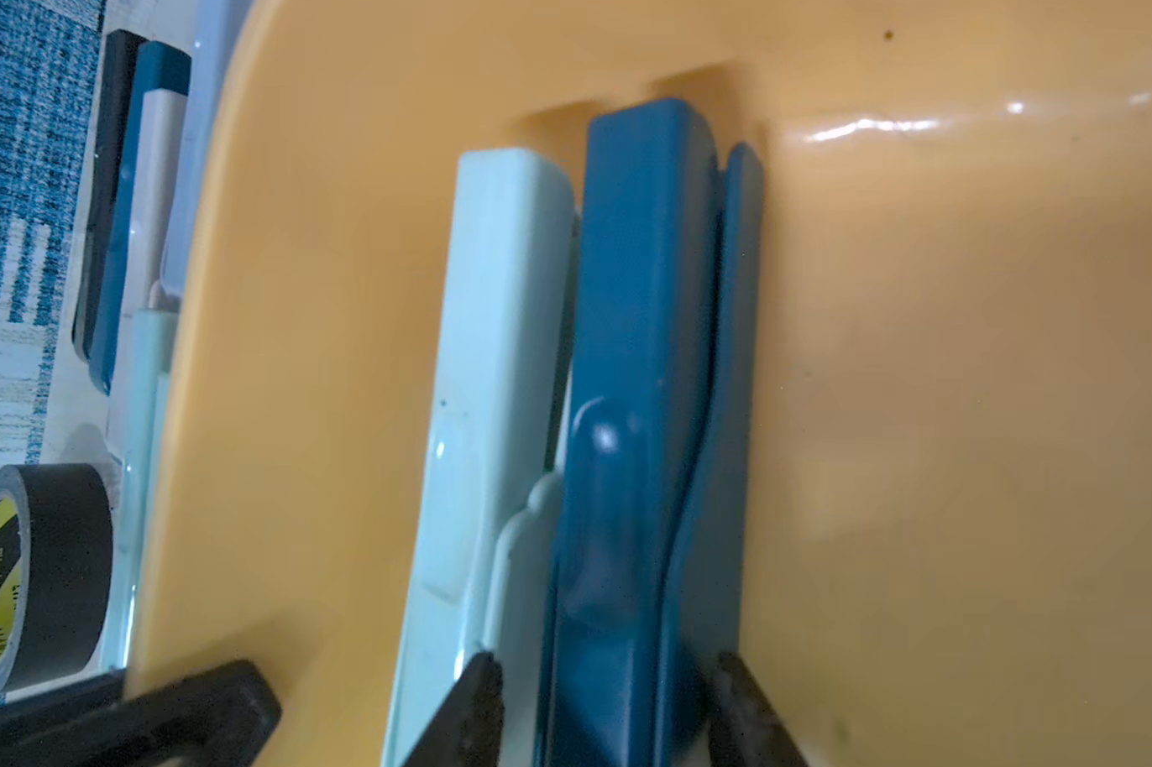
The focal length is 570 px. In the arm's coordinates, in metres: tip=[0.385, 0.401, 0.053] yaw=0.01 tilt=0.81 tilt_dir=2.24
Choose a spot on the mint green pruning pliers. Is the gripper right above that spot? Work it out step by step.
Mint green pruning pliers: pixel (495, 327)
Spot straight below the gripper: (608, 695)
Offset right in the image: about -0.023 m
Offset up in the image: about 0.061 m
Image right, in the arm's axes = (cos(yaw), sin(yaw)) = (cos(0.01), sin(0.01)) = (1.000, 0.010)
Image up, in the arm's axes = (-sin(yaw), cos(yaw)) = (-0.010, 1.000)
Move = offset right * image right + offset up * image up = -0.023 * (1.000, 0.010) + 0.061 * (-0.010, 1.000) = (-0.024, 0.061) m
Target = tip + move = (0.385, 0.401) + (-0.024, 0.061) = (0.361, 0.462) m
Distance to move = sqrt((-0.024)^2 + 0.061^2) = 0.066 m
Lined up (within 0.02 m)? 0.066 >= 0.02, so no
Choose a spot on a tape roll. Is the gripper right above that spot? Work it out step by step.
Tape roll: pixel (42, 572)
Spot straight below the gripper: (608, 695)
Offset right in the image: about -0.326 m
Offset up in the image: about -0.015 m (measured in the arm's xy plane; from this camera angle, the point appears above the landing spot)
Image right, in the arm's axes = (cos(yaw), sin(yaw)) = (cos(0.01), sin(0.01)) = (1.000, 0.010)
Image up, in the arm's axes = (-sin(yaw), cos(yaw)) = (-0.010, 1.000)
Move = offset right * image right + offset up * image up = -0.326 * (1.000, 0.010) + (-0.015) * (-0.010, 1.000) = (-0.326, -0.018) m
Target = tip + move = (0.385, 0.401) + (-0.326, -0.018) = (0.059, 0.383) m
Distance to move = sqrt((-0.326)^2 + (-0.018)^2) = 0.326 m
Lined up (within 0.02 m)? 0.326 >= 0.02, so no
